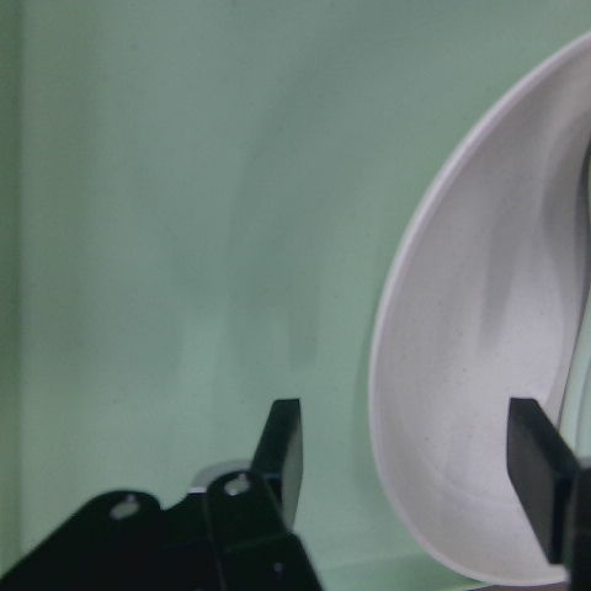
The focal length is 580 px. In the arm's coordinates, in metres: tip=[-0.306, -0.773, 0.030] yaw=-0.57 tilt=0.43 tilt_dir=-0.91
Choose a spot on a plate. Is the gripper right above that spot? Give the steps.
Plate: at (479, 317)
Spot straight below the gripper: (386, 410)
Offset right in the image ≈ 0.038 m
Offset up in the image ≈ 0.020 m
Image right, in the arm's axes = (cos(yaw), sin(yaw)) = (cos(-0.57), sin(-0.57)) = (0.842, -0.540)
Image up, in the arm's axes = (-sin(yaw), cos(yaw)) = (0.540, 0.842)
Move = offset right · image right + offset up · image up = 0.038 · (0.842, -0.540) + 0.020 · (0.540, 0.842) = (0.043, -0.004) m
Target = tip + move = (-0.306, -0.773) + (0.043, -0.004) = (-0.263, -0.777) m
Length of the move = √(0.043² + (-0.004)²) = 0.043 m
Lined up (within 0.02 m)? 0.043 ≥ 0.02, so no
